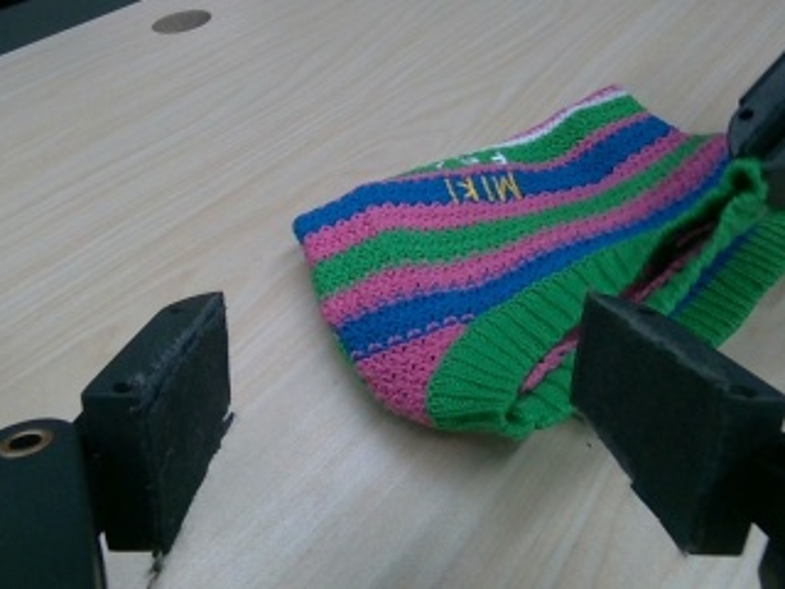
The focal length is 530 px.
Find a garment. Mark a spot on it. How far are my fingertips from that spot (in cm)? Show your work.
Where the fingertips would meet: pixel (401, 330), depth ≈ 11.4 cm
Garment: pixel (474, 246), depth ≈ 19.9 cm
Ahead = object depth − fingertip depth = 19.9 − 11.4 = 8.5 cm
Right of the fingertips ≈ 3.5 cm
Down from the fingertips ≈ -2.6 cm
Distance = √(ahead² + right² + down²) = √(8.5² + 3.5² + (-2.6)²) = 9.6 cm
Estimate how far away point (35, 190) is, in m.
0.289
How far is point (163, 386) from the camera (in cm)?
7.2
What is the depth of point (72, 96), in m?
0.362
